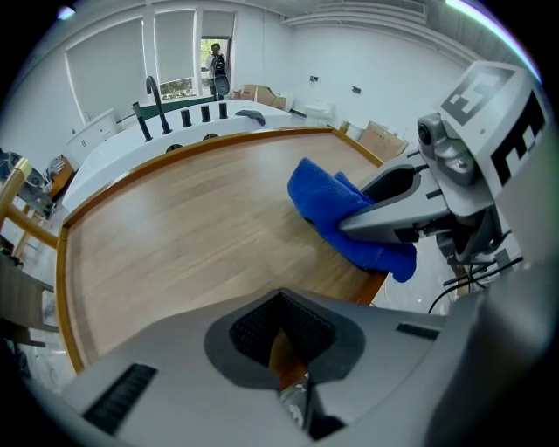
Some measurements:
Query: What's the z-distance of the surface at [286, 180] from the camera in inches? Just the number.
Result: 7.0
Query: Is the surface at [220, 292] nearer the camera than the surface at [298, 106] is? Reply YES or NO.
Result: YES
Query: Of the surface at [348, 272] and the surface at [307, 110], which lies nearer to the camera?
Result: surface at [348, 272]
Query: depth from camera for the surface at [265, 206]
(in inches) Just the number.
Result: 5.9
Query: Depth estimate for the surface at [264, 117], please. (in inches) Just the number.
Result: 26.4
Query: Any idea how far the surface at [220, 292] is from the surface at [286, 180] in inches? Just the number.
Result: 6.1
